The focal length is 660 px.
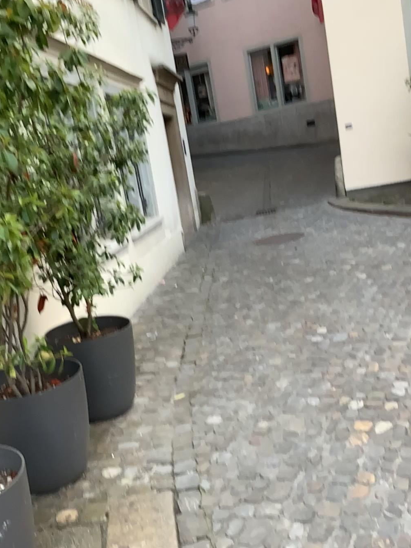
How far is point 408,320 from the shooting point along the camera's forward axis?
471 centimetres

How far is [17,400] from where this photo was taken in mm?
3042

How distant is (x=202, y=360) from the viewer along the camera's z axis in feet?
15.4

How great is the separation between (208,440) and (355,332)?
165 cm

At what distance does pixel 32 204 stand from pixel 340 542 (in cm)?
173

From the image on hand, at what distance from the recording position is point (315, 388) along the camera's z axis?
3.87 metres

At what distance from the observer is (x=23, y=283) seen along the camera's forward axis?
2505 millimetres

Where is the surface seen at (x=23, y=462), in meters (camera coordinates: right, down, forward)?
(-0.68, 0.71, 2.44)

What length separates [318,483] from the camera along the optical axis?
113 inches

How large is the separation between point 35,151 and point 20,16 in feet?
1.50

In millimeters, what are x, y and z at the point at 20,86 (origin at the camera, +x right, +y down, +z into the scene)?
(-674, -680, 2413)

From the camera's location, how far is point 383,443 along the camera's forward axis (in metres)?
3.11

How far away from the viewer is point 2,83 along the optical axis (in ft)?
7.44

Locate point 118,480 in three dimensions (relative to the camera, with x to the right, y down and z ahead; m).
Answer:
(-0.42, 1.01, 3.17)

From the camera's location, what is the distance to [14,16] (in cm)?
229
